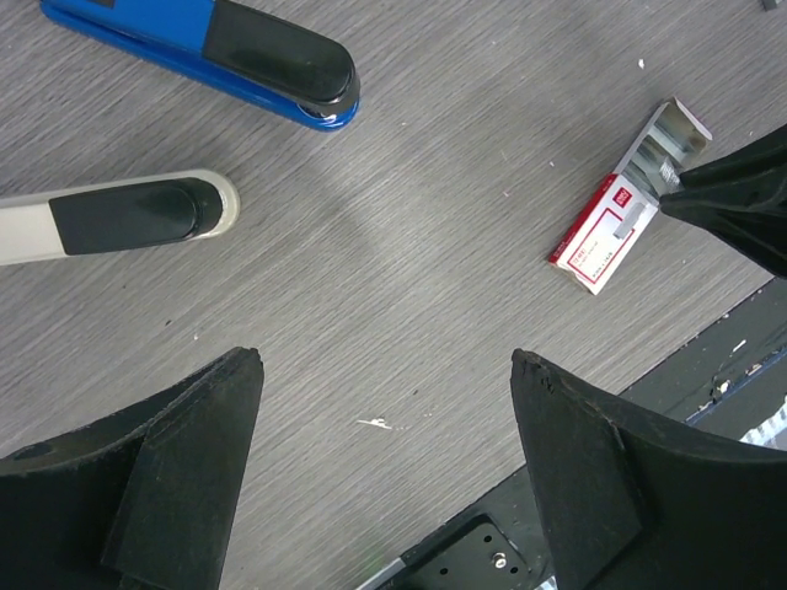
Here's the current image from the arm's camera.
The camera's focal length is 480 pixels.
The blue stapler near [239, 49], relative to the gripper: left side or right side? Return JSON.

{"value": "left"}

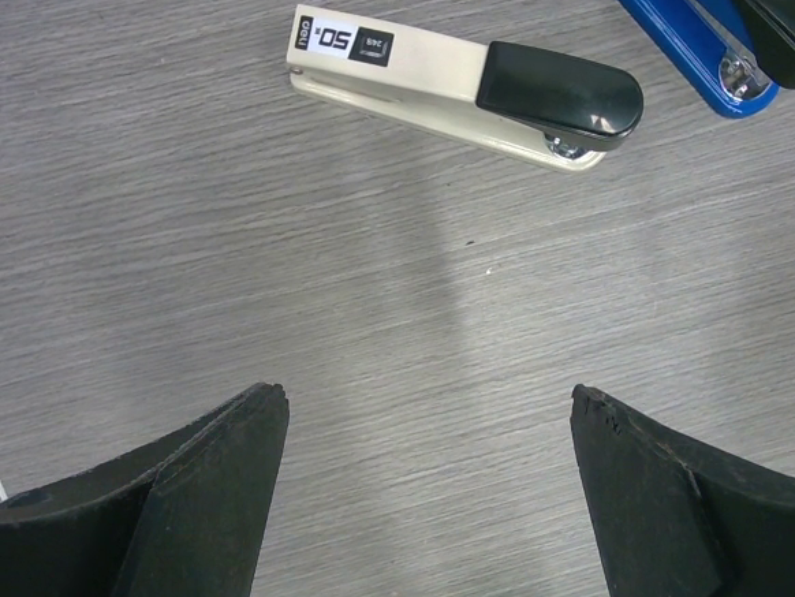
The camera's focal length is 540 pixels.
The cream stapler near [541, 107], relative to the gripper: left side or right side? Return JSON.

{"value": "right"}

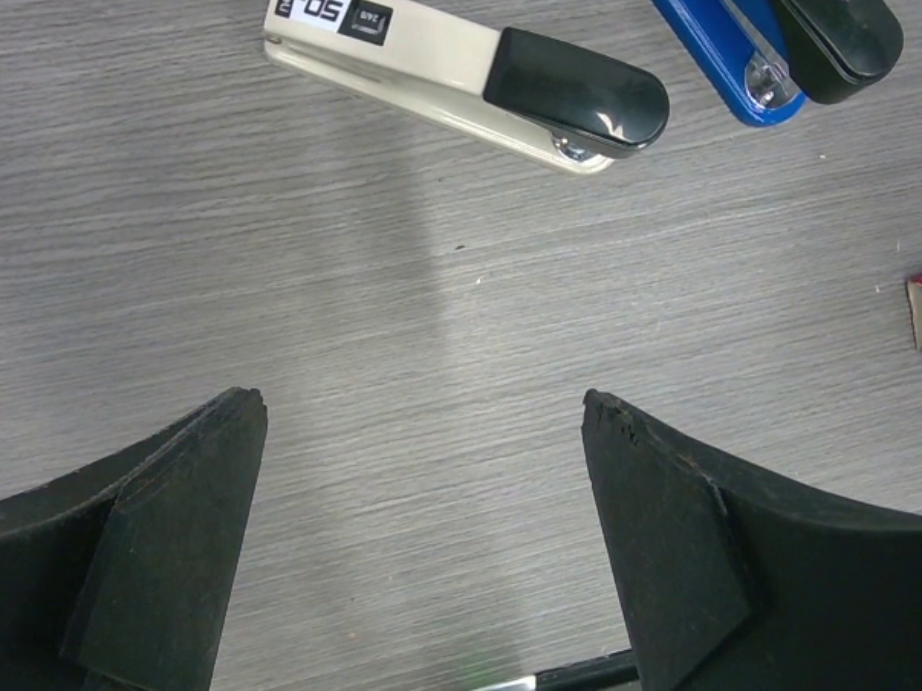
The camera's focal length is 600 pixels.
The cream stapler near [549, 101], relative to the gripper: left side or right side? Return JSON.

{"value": "right"}

